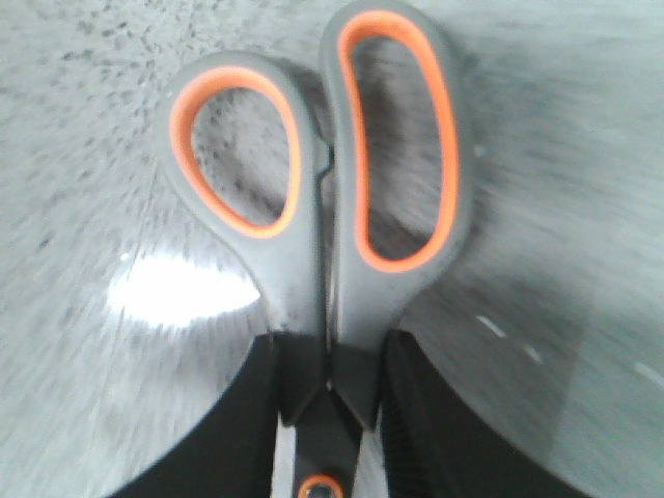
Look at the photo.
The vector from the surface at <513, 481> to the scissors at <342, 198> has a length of 6.6 centimeters.
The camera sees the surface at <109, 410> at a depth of 15.1 centimeters.
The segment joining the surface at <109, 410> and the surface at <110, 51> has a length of 10.3 centimeters.
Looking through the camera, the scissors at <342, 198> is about 11.3 centimeters away.
